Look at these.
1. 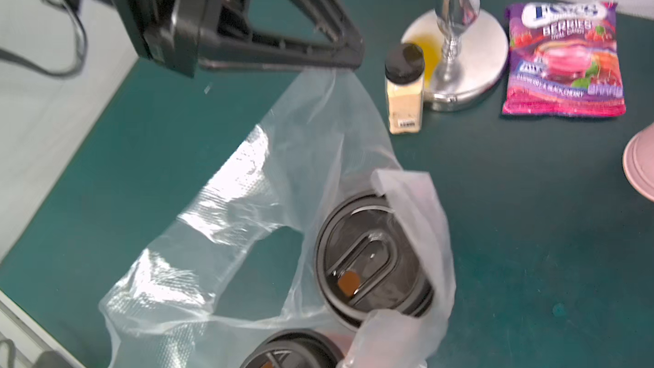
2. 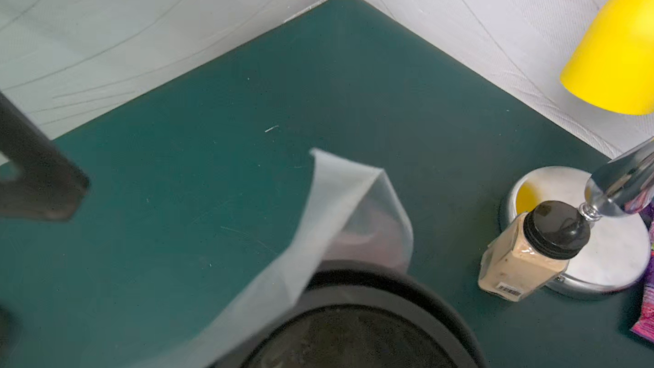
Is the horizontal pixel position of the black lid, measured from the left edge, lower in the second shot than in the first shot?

No.

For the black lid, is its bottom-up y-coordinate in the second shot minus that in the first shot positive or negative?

Negative.

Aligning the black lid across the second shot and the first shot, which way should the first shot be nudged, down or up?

Down.

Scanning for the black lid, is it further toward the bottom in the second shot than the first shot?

Yes.

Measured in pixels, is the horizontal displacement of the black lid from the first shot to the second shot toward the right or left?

Right.

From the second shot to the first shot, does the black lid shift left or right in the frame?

Left.

